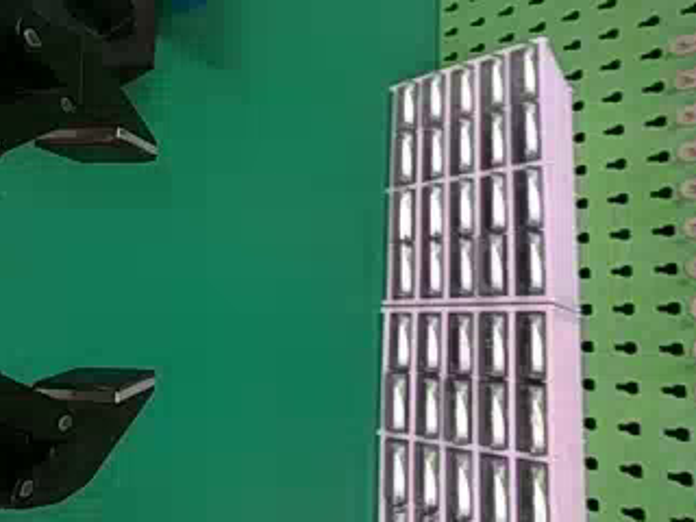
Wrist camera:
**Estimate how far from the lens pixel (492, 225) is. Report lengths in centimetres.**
Somewhere near 56.5 centimetres.

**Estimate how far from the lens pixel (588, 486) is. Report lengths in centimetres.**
Somewhere near 59.3 centimetres.

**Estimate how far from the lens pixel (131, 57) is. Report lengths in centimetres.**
Somewhere near 32.3 centimetres.

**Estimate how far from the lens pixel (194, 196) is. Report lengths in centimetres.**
Somewhere near 41.6 centimetres.

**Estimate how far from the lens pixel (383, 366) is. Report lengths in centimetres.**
Somewhere near 62.4 centimetres.

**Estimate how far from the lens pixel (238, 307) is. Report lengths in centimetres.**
Somewhere near 44.8 centimetres.

